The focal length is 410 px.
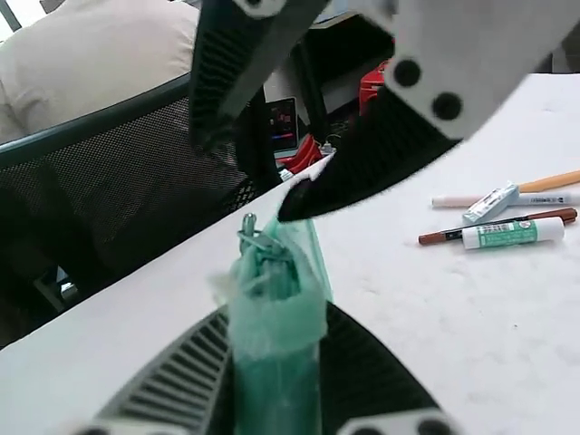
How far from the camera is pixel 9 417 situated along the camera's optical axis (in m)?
0.40

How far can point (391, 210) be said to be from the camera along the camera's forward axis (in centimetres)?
47.3

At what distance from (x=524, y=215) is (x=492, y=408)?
20.3cm

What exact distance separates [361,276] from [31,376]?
14.31 inches

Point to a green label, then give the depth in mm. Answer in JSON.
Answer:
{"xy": [507, 234], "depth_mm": 367}

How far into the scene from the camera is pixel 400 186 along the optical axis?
509 mm

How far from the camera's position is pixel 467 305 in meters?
0.34

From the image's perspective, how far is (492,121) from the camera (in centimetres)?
56.4

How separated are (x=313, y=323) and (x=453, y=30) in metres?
0.07

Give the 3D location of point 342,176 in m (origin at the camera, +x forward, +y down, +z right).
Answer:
(0.124, -0.013, 0.015)

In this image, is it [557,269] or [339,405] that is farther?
[557,269]

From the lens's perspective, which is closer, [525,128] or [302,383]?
[302,383]

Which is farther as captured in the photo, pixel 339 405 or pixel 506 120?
pixel 506 120

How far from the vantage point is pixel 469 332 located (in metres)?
0.32

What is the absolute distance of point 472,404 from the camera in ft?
0.90

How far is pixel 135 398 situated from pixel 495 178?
468 millimetres

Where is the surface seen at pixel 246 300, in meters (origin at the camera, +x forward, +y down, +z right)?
(0.107, 0.021, -0.012)

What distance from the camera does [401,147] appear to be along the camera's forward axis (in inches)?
4.21
